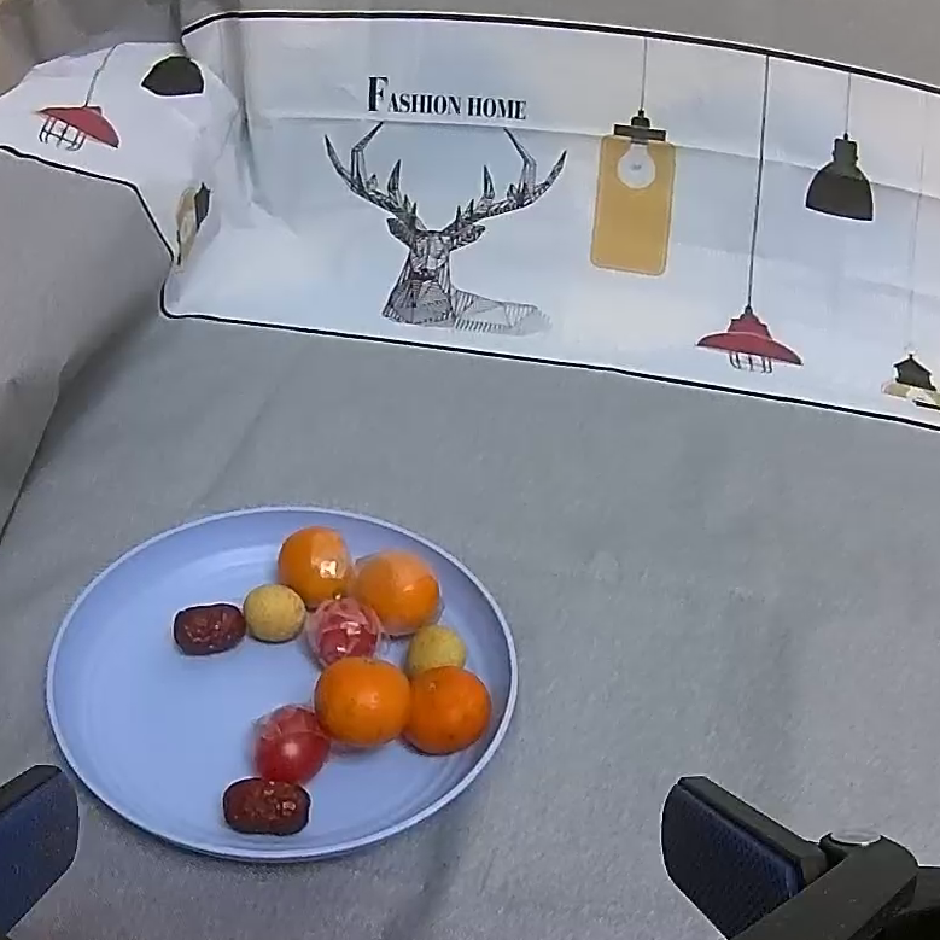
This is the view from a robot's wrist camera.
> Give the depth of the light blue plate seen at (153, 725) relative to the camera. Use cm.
Roughly 37.5 centimeters.
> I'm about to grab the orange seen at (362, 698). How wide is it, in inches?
Roughly 1.5 inches.
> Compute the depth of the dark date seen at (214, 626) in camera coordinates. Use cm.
Roughly 40.0 centimeters.
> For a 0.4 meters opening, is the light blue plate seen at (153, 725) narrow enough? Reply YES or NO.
YES.
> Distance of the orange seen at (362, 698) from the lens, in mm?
Roughly 342 millimeters.
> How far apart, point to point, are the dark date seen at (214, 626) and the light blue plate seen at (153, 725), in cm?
Roughly 5.3 centimeters.
